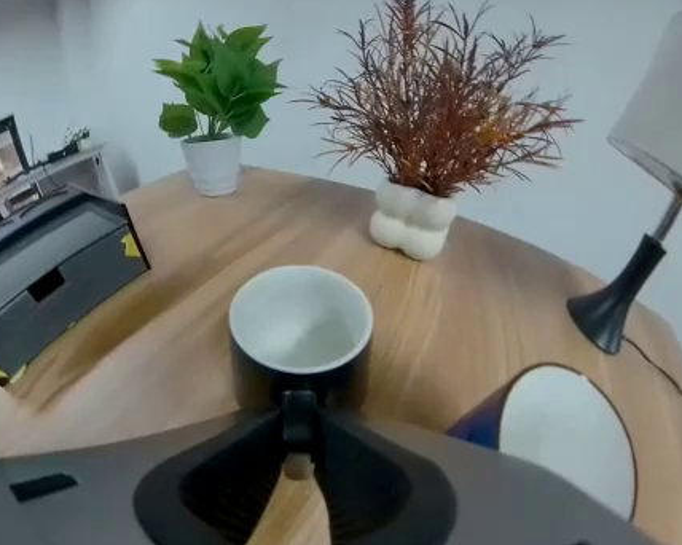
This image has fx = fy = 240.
(1) Is it point (231,120) or point (467,105) that's farther from the camera?
Solution: point (231,120)
(2) Work out how far the wooden table @ (144,322) is from the camera's viewpoint. Give it in cm. If it isn't there, say not visible.
Solution: 17
(3) So is point (423,340) further from the camera than 9 cm, would you say?
Solution: yes
